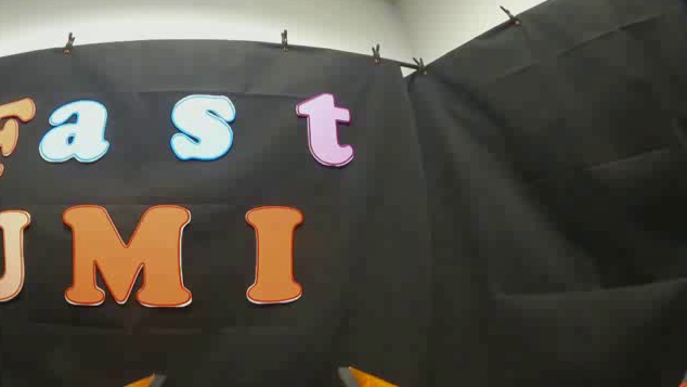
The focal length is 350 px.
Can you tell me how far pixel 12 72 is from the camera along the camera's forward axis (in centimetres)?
92.9

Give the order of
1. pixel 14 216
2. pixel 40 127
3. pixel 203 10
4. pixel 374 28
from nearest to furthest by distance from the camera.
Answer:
pixel 14 216 → pixel 40 127 → pixel 203 10 → pixel 374 28

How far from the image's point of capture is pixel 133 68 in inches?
44.25

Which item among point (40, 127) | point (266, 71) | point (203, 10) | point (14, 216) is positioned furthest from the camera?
point (203, 10)

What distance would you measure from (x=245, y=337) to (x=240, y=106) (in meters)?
0.897

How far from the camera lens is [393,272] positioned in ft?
3.848

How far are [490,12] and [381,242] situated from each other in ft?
5.283

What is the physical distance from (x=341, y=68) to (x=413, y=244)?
897 millimetres

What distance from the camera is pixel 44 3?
1201 millimetres

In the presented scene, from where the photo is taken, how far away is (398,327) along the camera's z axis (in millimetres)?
1111

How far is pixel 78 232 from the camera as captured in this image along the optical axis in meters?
0.822

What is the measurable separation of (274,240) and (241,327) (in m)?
0.321

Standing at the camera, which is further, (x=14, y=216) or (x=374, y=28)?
(x=374, y=28)

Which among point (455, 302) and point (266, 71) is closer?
point (455, 302)

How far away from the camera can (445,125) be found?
1387 mm

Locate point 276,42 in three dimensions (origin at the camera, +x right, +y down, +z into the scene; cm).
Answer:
(-26.3, -81.8, 151.5)

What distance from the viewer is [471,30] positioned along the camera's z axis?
175.7 cm

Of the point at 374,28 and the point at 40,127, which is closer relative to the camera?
the point at 40,127

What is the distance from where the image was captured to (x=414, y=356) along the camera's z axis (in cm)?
109.7

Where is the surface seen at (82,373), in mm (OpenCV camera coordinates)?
(-746, 608, 709)

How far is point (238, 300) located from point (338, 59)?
1.235 m

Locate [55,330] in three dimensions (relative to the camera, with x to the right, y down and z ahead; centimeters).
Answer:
(-82.7, 45.0, 71.4)

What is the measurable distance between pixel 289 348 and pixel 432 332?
51.6 cm
